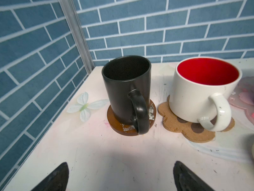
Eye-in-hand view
The paw coaster @ (x=186, y=130): left or right of the hand?
A: left B: right
B

After a 0.07 meters push forward along its pointing axis, is the end effector still shy of the pink flower @ (x=243, y=102)?
A: Yes B: No
A

my fingertips and the brown disc @ (x=116, y=123): how far apart?
A: 0.200 meters B: 0.128 meters
B

Estimate the left/right move needed to align the gripper with the pink flower @ (x=243, y=102).
A: 0.256 meters to the right B: 0.256 meters to the left
A

